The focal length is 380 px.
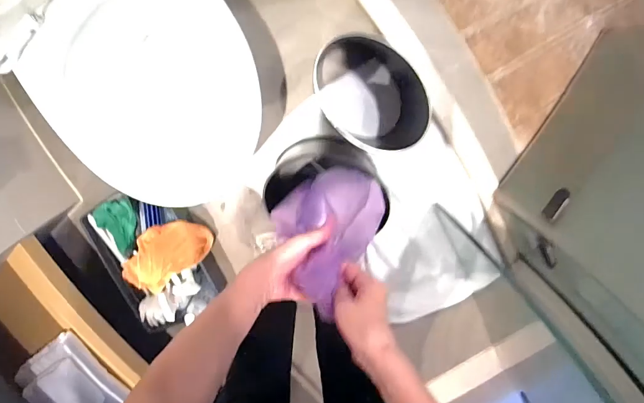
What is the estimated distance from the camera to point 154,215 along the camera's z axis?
0.913 metres

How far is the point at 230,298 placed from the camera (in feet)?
1.408

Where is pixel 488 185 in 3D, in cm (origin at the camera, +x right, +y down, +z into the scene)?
(45.6, -5.4, 98.2)

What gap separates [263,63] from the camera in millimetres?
893

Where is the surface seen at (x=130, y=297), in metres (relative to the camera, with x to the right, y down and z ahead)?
(-0.556, 0.266, 0.983)

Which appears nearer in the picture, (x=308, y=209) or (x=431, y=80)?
(x=308, y=209)

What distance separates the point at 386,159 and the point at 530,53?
52.9 centimetres

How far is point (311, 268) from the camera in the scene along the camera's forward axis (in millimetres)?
480

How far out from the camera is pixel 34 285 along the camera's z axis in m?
0.719

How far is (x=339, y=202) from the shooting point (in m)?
0.565

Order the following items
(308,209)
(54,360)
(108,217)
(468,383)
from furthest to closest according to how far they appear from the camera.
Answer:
(468,383) > (108,217) > (54,360) > (308,209)

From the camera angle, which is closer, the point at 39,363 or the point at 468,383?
the point at 39,363

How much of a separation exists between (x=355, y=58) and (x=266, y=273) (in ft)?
2.062

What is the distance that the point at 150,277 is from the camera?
0.830 m

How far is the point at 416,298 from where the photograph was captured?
108.0 centimetres

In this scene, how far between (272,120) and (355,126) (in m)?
0.210

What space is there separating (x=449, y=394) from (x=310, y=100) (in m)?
1.170

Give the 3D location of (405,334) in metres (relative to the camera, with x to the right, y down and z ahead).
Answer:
(0.276, 0.424, 1.163)

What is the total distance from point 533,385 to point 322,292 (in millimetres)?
1186

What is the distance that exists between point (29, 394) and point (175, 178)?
78.6 cm

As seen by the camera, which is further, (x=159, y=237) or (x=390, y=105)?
(x=390, y=105)

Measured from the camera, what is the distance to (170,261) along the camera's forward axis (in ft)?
2.810

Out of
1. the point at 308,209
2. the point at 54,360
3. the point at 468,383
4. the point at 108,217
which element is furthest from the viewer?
the point at 468,383
